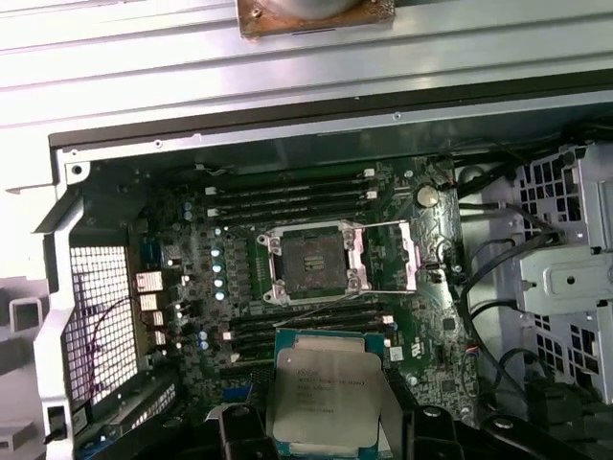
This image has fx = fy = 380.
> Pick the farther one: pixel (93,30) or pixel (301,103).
Pixel (93,30).
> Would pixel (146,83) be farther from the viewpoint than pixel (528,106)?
Yes.
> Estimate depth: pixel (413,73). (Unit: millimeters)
381 millimeters.
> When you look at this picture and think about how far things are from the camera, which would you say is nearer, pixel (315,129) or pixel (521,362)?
Pixel (315,129).
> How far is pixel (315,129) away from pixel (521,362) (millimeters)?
320 millimeters.
